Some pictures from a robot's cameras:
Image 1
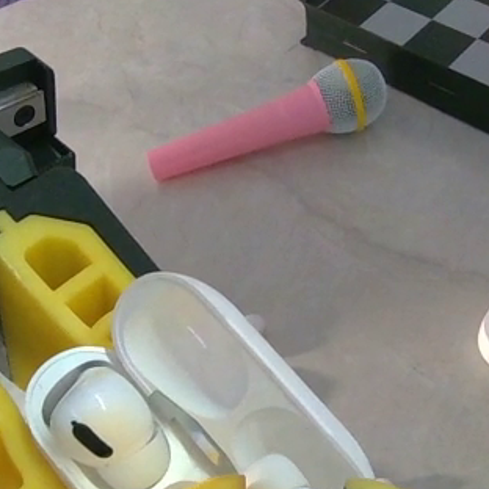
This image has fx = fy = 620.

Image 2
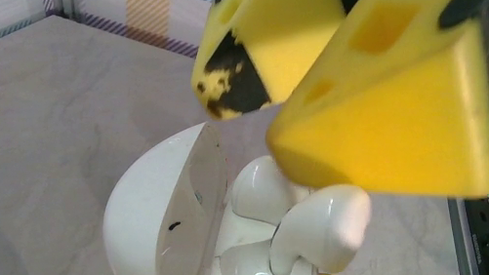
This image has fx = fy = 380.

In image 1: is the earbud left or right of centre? left
